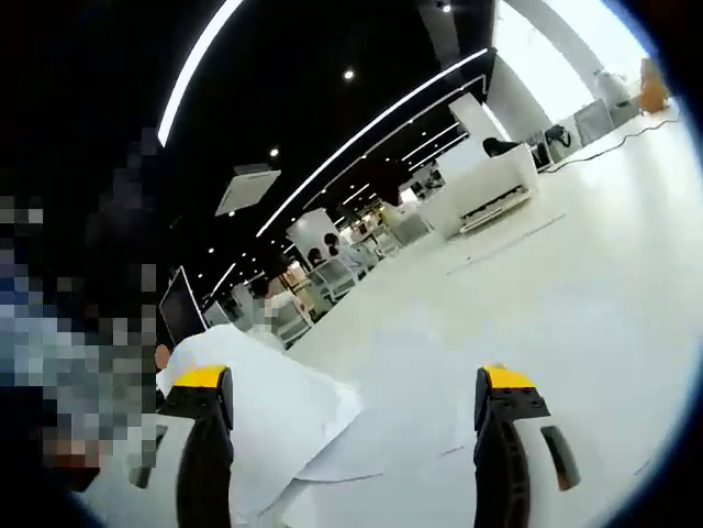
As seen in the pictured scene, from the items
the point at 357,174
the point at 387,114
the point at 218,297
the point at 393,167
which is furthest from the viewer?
the point at 357,174

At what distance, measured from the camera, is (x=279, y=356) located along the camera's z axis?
28.4cm

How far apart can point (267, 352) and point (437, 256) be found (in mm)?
491

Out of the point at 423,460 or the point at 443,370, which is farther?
the point at 443,370

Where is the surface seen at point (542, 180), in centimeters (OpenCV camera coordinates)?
(67.1, -30.4, 57.2)

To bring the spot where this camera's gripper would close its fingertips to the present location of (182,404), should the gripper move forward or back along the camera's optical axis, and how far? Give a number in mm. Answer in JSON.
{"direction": "back", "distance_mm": 68}

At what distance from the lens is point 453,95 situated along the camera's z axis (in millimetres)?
3835

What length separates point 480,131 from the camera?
4061mm

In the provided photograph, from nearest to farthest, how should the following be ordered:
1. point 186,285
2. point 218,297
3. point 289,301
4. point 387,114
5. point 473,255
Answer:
point 473,255
point 186,285
point 289,301
point 387,114
point 218,297

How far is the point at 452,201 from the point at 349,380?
0.598m

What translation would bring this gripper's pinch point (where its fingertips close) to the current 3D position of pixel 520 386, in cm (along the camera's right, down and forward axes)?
(6.1, -0.3, -5.7)

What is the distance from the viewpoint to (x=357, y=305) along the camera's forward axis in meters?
0.639

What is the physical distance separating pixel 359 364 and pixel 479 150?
91.3 centimetres

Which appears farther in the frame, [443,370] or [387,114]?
[387,114]

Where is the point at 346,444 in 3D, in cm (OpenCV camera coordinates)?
(-0.6, 16.5, 16.8)

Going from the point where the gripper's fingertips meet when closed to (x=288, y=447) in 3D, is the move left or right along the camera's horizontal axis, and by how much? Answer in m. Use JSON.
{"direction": "left", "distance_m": 0.071}

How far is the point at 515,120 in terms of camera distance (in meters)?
3.401

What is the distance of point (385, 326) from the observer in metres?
0.399

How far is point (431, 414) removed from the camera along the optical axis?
0.156 meters

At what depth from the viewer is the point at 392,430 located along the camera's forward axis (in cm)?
16.1

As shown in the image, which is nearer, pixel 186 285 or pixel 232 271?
pixel 186 285

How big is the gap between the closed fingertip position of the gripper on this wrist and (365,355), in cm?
21.9

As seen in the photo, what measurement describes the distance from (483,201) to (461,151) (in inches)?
13.09

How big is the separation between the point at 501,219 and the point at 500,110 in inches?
227.33

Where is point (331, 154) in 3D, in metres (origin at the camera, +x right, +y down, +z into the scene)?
(-0.399, -2.095, 3.964)

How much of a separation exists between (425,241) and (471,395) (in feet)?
2.771

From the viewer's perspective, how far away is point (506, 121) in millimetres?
3784
